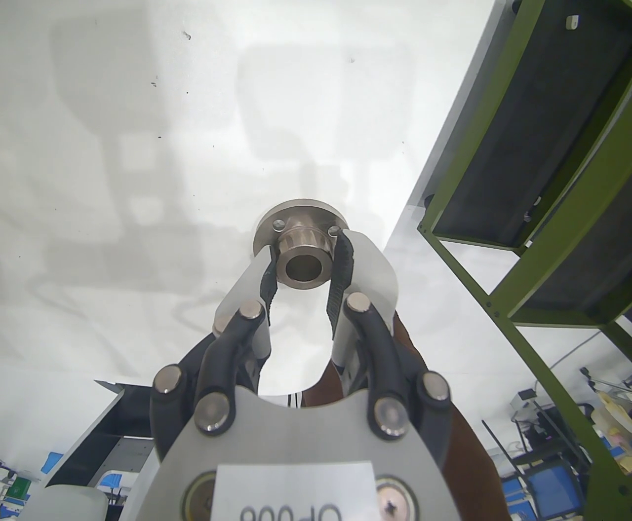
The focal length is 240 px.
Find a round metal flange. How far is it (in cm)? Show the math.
Pixel: (301, 228)
Opposite edges: (283, 283), (311, 199)
Size in the image = √((311 - 283)² + (283 - 199)²) = 89 px
True size ≈ 4.5 cm
Depth = focal length × true size / size in the image = 240 × 4.5 / 89 = 12.1 cm
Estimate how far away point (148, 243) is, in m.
0.133
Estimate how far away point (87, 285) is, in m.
0.151
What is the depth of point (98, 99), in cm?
9.1
